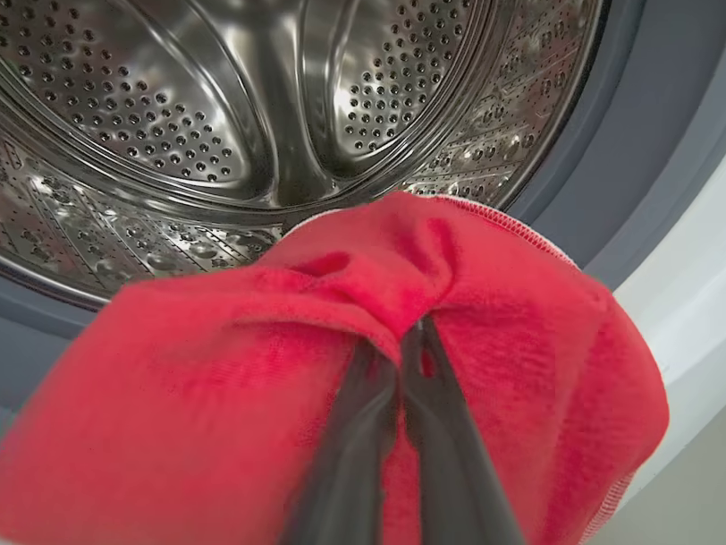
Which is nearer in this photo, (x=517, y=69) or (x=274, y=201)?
(x=517, y=69)

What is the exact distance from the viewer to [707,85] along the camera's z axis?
12.5 centimetres

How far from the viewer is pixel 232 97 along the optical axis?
0.417 m

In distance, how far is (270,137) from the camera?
1.462ft

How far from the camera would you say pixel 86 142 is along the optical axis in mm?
424

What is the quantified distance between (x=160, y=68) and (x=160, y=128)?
0.059 meters

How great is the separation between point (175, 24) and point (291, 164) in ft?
0.525

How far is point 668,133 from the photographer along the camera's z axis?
0.141 metres

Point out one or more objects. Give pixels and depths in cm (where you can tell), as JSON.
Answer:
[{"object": "perforated steel drum", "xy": [197, 93], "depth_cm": 41.3}, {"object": "grey rubber ring", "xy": [671, 93]}]

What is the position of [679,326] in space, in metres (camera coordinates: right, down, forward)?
(0.162, 0.028, 0.208)

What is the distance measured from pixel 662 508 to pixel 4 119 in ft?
2.520

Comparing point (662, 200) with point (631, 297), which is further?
point (631, 297)

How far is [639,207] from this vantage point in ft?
0.506

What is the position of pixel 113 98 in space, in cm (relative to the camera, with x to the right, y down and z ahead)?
(-22.7, -15.9, 40.7)

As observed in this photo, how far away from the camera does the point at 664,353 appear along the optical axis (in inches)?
8.45

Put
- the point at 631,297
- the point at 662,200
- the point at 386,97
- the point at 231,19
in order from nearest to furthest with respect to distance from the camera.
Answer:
the point at 662,200 < the point at 631,297 < the point at 231,19 < the point at 386,97

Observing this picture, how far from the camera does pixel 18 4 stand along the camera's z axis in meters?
0.349

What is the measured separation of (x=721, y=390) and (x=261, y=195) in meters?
0.434
